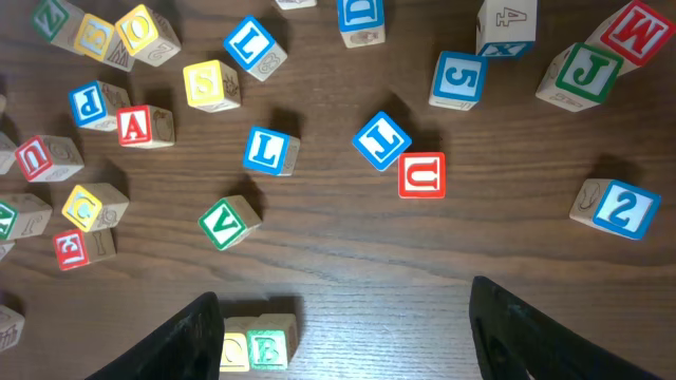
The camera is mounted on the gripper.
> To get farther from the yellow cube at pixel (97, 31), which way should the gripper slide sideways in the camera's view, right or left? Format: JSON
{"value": "right"}
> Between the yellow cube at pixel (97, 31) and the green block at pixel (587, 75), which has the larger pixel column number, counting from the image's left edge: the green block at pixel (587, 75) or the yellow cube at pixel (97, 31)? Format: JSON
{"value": "the green block"}
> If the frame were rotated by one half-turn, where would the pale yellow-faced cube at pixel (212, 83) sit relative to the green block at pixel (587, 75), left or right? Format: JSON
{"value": "right"}
